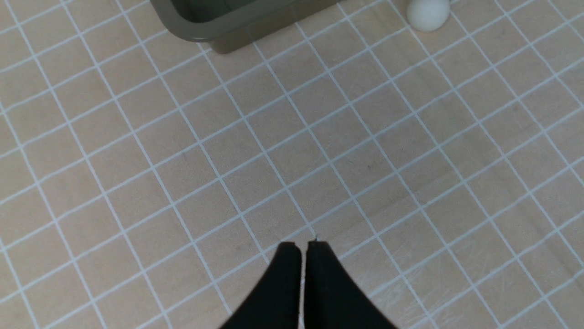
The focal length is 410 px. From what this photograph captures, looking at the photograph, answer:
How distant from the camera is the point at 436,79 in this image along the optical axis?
0.409 m

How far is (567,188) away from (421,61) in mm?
182

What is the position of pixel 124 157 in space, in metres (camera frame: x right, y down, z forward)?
(-0.157, -0.011, 0.383)

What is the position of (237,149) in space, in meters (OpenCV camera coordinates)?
(-0.054, -0.019, 0.388)

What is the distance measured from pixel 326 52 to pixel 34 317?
1.165 feet

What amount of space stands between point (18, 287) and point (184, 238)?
0.474 feet

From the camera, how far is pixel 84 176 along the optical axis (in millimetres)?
378

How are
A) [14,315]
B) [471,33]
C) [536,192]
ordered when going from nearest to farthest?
[14,315] < [536,192] < [471,33]

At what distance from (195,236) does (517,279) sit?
289 mm

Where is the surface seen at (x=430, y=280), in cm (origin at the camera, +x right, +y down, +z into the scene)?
(12.0, 9.8, 36.6)

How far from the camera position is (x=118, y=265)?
361mm

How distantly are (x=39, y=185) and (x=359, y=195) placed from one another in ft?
0.954

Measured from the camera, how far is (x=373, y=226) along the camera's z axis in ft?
1.230

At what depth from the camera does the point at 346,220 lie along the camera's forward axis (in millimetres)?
376

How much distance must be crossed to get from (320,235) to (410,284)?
0.089m

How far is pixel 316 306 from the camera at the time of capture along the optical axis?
0.281 ft

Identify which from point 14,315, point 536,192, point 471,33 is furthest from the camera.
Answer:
point 471,33

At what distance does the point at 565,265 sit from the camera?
37.2 cm

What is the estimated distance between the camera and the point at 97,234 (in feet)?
1.202

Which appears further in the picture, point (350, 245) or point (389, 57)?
point (389, 57)

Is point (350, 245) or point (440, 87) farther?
point (440, 87)

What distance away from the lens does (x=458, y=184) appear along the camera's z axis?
386 mm
